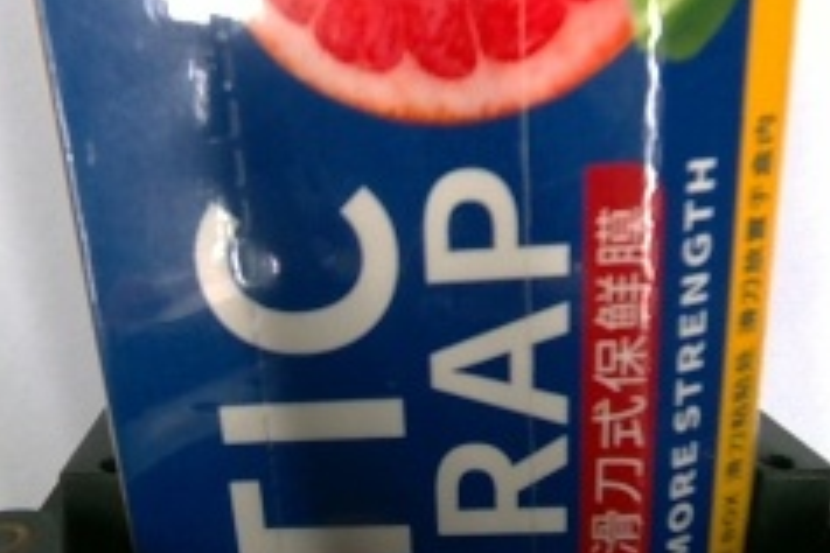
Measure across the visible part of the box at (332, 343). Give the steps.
Physical span ≈ 5.3 cm
Edges: (99, 343), (758, 343)
Span in pixels = 758 − 99 = 659 px
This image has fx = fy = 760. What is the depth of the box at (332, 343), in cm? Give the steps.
Depth = focal length × physical span ÷ span in pixels = 760 × 5.3 ÷ 659 = 6.1 cm
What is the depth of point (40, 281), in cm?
12.9
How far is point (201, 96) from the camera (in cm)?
5.6
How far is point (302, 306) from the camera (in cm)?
6.0
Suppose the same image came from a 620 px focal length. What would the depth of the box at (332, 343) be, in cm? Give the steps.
Depth = focal length × physical span ÷ span in pixels = 620 × 5.3 ÷ 659 = 5.0 cm
